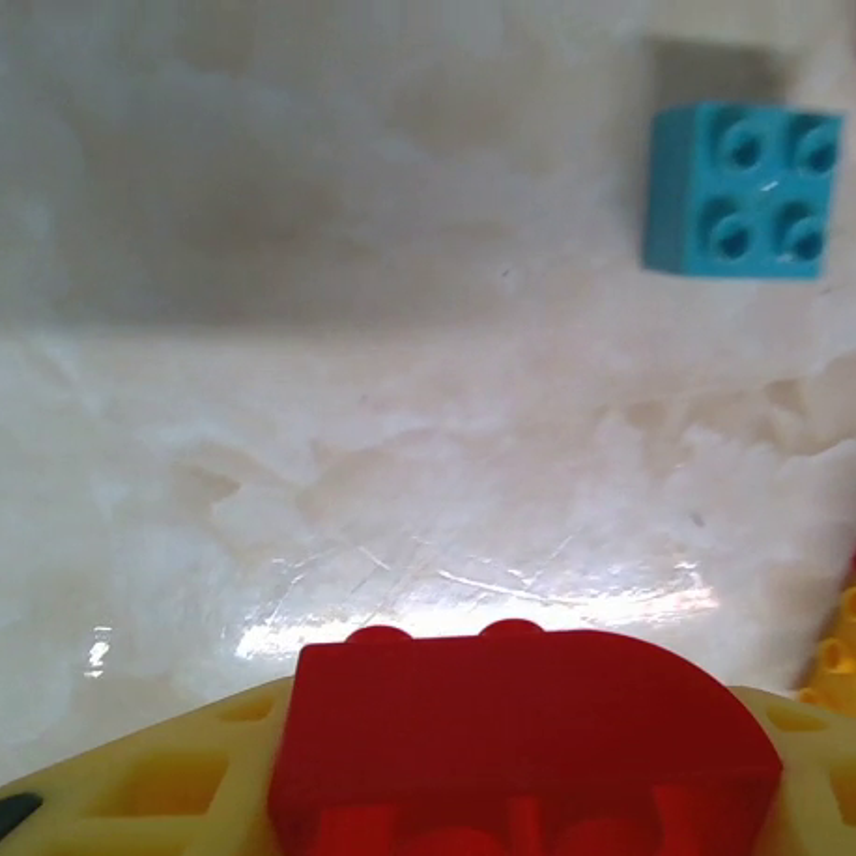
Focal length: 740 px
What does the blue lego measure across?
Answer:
approx. 0.035 m
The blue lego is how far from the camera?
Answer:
approx. 0.137 m
